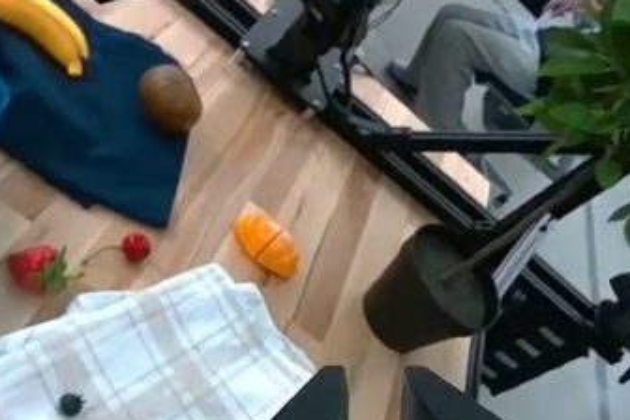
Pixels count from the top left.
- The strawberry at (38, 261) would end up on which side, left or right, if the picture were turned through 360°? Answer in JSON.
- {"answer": "left"}
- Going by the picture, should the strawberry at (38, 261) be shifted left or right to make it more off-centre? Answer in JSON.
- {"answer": "left"}
